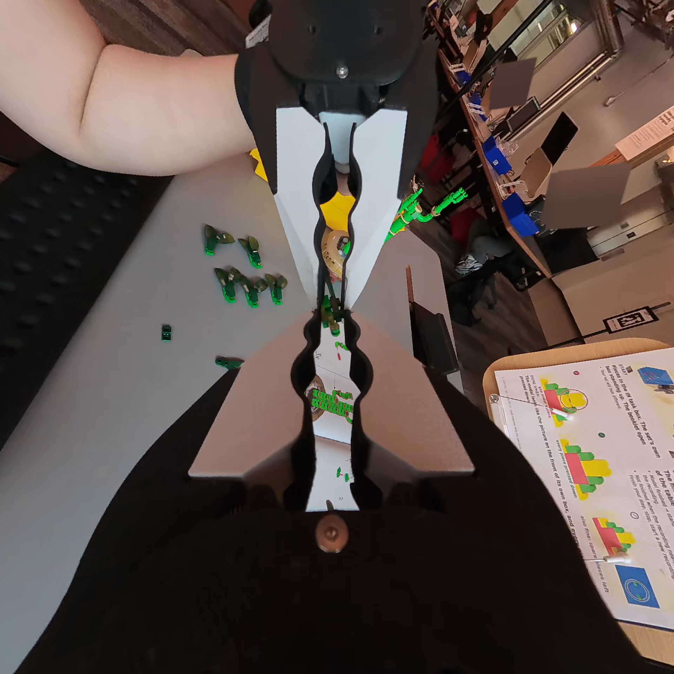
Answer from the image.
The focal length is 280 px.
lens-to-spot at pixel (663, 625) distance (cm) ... 27.2
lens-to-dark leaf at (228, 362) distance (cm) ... 33.2
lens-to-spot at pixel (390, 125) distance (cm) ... 13.8
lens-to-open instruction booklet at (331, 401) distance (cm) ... 40.4
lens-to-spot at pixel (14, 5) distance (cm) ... 19.3
